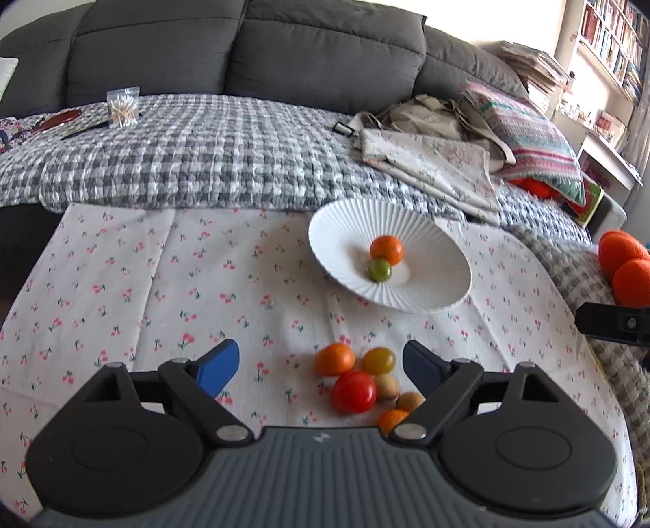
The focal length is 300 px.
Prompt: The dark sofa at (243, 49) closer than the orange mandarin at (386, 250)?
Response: no

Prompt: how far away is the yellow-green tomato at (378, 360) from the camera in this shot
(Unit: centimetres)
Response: I'd say 26.8 centimetres.

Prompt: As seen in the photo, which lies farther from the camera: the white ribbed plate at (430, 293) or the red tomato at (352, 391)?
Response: It's the white ribbed plate.

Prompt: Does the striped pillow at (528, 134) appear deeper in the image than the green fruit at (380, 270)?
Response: yes

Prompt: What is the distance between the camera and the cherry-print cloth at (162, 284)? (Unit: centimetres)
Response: The camera is 30.0 centimetres from the cherry-print cloth at (162, 284).

